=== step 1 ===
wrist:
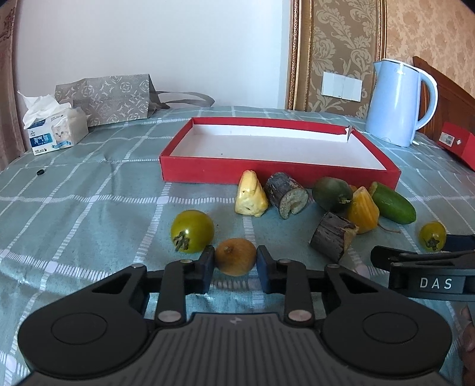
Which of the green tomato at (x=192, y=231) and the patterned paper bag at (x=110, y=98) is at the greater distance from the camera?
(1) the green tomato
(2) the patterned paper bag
2
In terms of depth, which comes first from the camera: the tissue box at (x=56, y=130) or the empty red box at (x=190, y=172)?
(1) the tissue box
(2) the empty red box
2
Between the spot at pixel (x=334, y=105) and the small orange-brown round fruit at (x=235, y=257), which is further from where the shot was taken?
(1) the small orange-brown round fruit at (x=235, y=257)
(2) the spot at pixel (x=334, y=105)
2
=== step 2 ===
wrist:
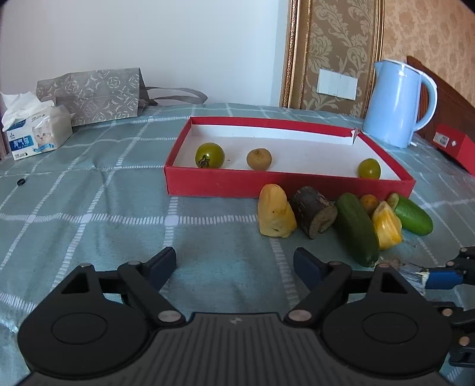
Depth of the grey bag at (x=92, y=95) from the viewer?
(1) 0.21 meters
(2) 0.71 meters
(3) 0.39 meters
3
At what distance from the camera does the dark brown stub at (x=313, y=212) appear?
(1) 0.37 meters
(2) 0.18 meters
2
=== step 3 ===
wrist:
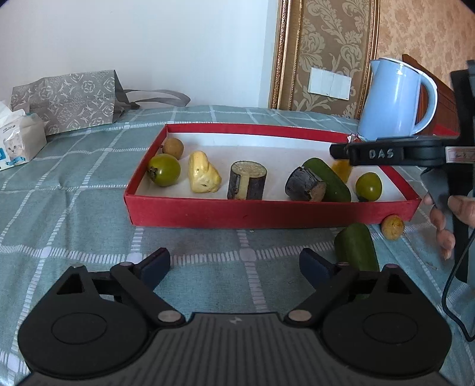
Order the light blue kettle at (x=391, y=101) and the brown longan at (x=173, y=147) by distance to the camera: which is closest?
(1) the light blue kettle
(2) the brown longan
2
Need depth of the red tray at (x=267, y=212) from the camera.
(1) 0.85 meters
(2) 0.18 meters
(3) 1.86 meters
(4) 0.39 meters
2
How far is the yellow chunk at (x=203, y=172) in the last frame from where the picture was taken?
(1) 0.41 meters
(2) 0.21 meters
2
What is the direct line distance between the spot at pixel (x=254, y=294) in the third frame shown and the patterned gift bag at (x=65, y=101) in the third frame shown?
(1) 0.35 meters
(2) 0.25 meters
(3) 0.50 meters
3
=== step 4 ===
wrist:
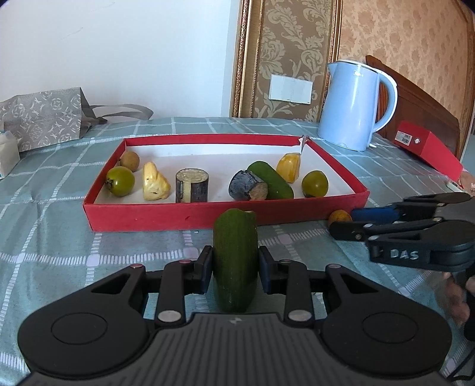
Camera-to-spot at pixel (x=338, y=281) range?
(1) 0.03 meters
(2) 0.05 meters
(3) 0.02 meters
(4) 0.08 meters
4
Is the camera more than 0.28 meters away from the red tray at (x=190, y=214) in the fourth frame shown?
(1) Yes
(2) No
2
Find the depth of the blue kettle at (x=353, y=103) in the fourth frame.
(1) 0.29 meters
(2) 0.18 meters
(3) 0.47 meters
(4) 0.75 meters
3
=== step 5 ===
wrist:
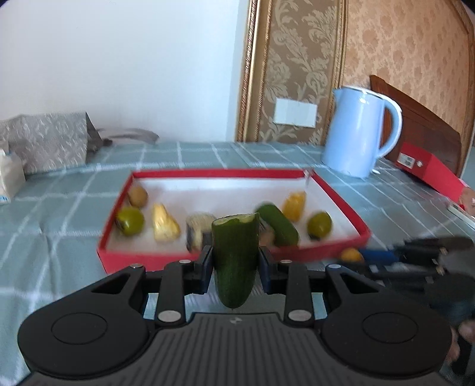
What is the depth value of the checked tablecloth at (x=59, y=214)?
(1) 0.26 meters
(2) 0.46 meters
1
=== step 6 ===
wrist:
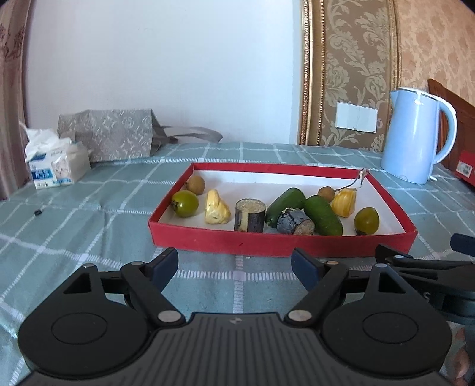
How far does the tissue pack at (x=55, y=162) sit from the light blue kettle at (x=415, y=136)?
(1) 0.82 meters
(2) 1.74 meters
1
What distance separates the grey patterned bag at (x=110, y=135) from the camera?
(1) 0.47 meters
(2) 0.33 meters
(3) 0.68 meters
1
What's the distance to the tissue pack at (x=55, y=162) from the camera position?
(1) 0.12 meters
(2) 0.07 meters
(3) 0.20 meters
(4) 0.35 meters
4
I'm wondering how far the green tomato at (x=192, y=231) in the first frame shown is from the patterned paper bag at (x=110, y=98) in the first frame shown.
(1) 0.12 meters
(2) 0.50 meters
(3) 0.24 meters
2
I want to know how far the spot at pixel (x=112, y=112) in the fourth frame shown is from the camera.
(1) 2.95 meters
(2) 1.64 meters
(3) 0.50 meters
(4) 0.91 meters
3
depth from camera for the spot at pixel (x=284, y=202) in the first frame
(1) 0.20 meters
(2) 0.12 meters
1
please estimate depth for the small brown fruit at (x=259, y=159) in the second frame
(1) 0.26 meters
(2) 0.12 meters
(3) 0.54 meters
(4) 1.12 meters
1
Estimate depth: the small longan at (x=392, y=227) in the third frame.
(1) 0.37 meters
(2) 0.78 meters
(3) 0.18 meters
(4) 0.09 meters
3
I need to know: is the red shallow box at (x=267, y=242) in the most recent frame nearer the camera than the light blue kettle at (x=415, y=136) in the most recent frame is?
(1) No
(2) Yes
2
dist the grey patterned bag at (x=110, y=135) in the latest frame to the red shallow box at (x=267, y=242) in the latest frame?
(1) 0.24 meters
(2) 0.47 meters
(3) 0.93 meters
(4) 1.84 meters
2
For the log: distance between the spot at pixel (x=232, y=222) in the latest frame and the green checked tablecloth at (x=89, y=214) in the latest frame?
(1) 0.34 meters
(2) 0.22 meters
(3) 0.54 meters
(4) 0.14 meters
2
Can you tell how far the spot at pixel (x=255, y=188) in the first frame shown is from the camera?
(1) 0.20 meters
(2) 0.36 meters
1
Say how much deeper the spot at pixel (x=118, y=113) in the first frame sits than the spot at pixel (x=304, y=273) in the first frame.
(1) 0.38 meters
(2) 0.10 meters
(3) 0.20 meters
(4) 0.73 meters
1
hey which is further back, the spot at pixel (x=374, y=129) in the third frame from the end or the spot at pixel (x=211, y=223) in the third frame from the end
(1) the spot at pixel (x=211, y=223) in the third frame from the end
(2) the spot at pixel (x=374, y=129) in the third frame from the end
2
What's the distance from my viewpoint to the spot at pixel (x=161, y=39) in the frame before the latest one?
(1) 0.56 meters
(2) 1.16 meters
1
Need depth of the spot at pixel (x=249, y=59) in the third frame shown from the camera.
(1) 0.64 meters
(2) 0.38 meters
1
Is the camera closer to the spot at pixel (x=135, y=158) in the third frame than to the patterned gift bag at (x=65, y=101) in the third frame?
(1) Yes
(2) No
1
